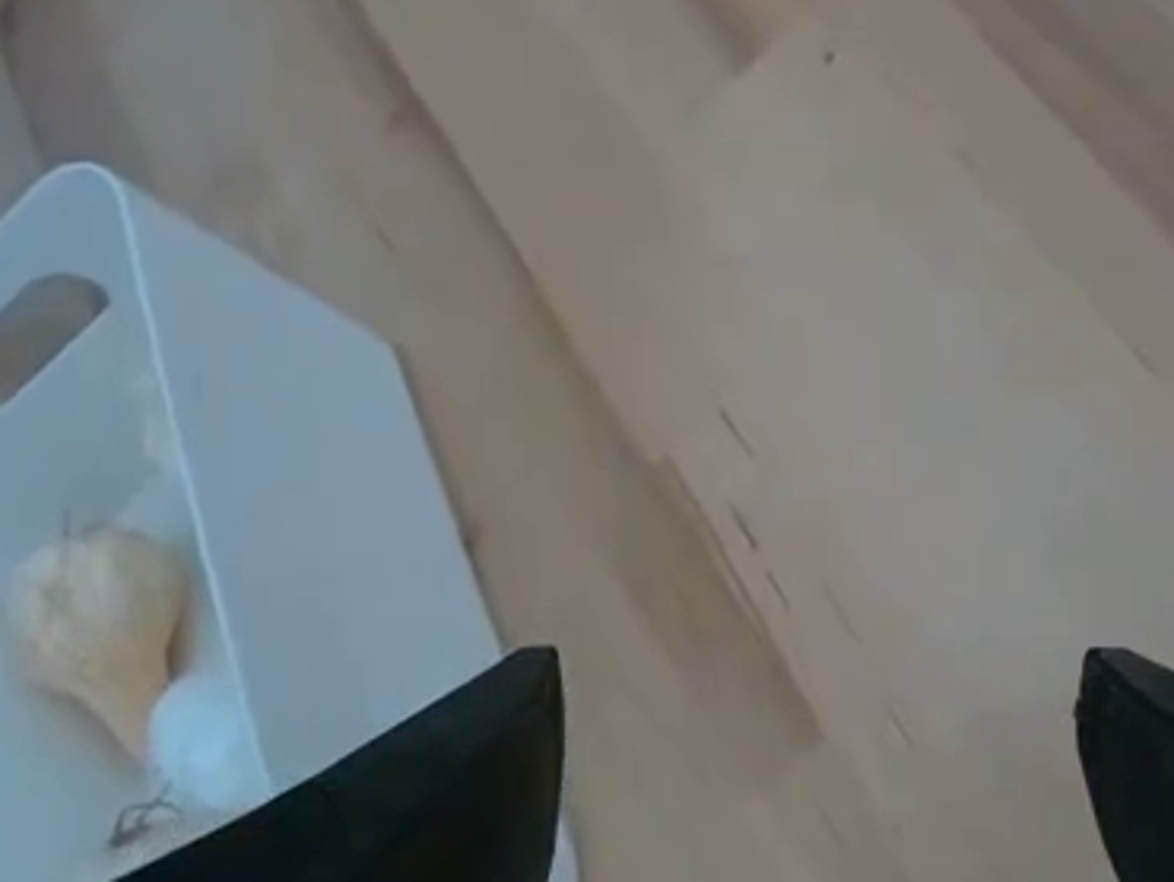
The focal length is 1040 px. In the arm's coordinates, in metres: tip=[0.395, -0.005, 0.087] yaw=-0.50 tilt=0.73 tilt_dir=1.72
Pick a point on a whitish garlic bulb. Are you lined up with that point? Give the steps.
Whitish garlic bulb: pixel (103, 588)
Spot straight below the gripper: (1035, 705)
Error right in the picture ≈ -0.219 m
Error up in the picture ≈ 0.029 m
Picture right, in the arm's axes = (cos(yaw), sin(yaw)) = (cos(-0.50), sin(-0.50)) = (0.878, -0.479)
Picture up, in the arm's axes = (-sin(yaw), cos(yaw)) = (0.479, 0.878)
Move = error right × picture right + error up × picture up = -0.219 × (0.878, -0.479) + 0.029 × (0.479, 0.878) = (-0.178, 0.130) m
Goal = tip + move = (0.395, -0.005) + (-0.178, 0.130) = (0.217, 0.125) m
Distance to move = √((-0.178)² + 0.130²) = 0.220 m
Lined up (within 0.02 m)? 0.220 ≥ 0.02, so no
